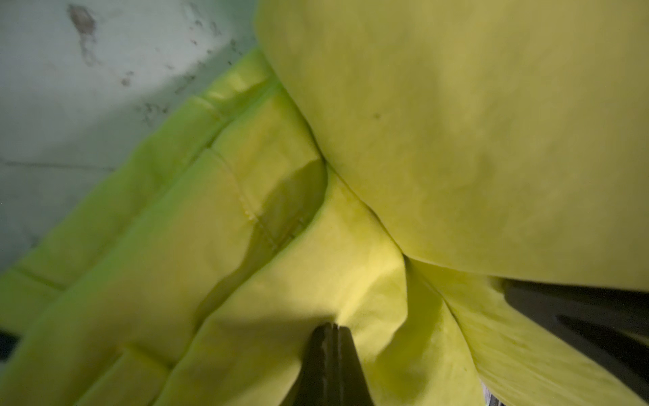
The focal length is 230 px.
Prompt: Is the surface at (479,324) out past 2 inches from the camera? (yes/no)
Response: Yes.

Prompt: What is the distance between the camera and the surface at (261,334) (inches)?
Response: 3.0 inches.

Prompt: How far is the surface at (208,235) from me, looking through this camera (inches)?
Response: 2.8 inches.

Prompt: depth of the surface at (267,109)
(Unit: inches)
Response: 3.2 inches.

